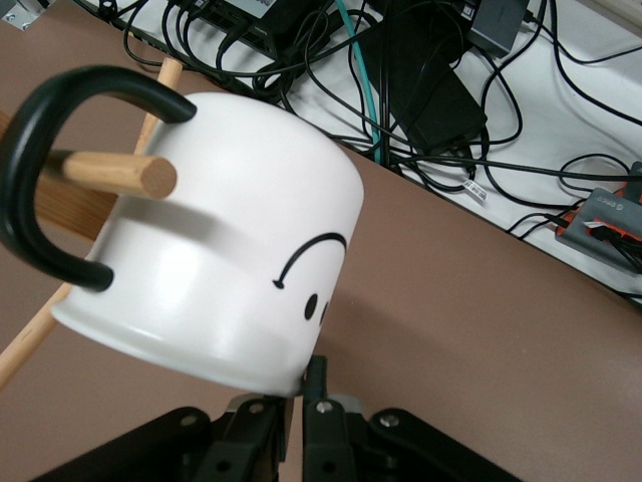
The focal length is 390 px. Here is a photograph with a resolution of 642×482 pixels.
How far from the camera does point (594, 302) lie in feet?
1.37

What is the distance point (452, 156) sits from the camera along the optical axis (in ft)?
1.53

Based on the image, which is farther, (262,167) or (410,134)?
(410,134)

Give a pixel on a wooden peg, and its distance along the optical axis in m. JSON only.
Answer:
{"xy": [111, 172], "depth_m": 0.080}

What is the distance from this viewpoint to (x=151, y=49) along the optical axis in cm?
51.1

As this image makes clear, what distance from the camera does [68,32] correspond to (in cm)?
52.3

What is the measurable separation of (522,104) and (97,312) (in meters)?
0.55

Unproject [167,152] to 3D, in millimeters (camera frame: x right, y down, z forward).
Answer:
(-45, -27, 111)

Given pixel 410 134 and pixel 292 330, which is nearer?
pixel 292 330

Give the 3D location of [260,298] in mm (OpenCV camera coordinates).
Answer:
(-18, 15, 107)

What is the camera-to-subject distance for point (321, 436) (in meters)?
0.10

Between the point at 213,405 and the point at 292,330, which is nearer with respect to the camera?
the point at 292,330

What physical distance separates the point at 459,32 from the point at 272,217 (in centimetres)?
48.1

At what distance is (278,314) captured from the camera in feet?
0.36

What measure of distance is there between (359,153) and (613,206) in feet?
0.92

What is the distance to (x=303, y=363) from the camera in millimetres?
125

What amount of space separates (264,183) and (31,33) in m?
0.62

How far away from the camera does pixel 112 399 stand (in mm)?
391
